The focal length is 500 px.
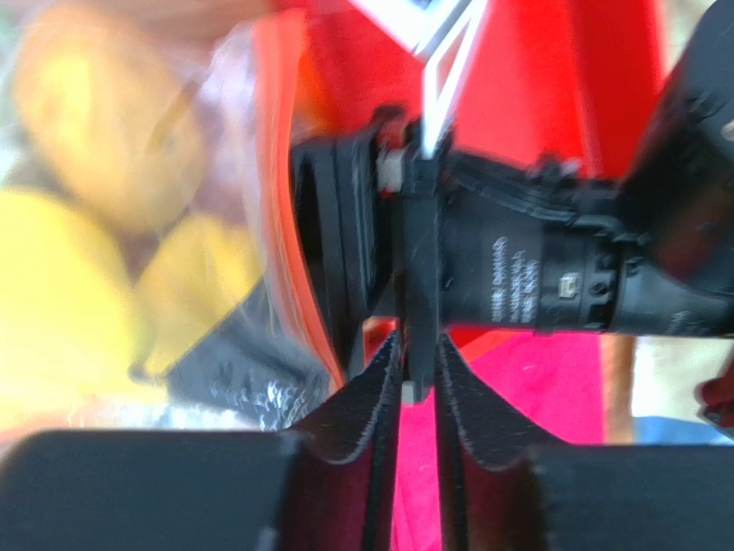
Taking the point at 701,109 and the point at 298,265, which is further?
the point at 298,265

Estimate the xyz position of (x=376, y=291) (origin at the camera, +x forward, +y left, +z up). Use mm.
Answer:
(145, -3, -5)

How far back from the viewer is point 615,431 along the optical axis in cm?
51.9

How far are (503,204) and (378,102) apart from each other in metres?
0.224

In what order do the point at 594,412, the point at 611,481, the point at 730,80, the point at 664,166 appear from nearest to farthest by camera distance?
the point at 611,481, the point at 730,80, the point at 664,166, the point at 594,412

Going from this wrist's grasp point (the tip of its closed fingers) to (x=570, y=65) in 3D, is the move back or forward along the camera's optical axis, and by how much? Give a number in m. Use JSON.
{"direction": "forward", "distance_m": 0.275}

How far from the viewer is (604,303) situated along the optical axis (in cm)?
15.3

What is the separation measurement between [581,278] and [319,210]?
84mm

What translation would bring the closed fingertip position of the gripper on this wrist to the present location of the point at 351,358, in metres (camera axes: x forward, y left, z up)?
(0.005, 0.020, -0.005)

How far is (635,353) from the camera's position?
483 mm

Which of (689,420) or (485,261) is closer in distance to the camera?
(485,261)

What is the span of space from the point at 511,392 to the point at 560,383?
0.181ft

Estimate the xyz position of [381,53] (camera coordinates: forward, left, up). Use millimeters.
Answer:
(349, -11, 156)

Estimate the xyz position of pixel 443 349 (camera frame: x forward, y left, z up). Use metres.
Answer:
(0.128, -0.020, -0.019)

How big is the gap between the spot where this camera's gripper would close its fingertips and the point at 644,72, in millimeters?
355

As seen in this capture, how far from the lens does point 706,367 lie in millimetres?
450

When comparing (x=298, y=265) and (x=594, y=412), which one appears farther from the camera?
(x=594, y=412)

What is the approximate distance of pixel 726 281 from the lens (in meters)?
0.121

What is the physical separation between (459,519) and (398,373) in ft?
0.170

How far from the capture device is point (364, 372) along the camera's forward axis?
11.1cm

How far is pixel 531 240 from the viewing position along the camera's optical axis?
15.3 cm

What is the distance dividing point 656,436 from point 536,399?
162 mm

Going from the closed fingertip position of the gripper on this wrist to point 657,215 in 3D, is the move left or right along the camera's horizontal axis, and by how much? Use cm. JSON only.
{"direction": "right", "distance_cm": 6.2}

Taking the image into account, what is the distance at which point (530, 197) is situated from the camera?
154 mm

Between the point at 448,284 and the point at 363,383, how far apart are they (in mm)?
66

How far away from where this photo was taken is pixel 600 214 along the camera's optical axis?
14.7 cm

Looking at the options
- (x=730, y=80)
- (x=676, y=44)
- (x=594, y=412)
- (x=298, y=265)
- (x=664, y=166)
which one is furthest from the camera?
(x=594, y=412)
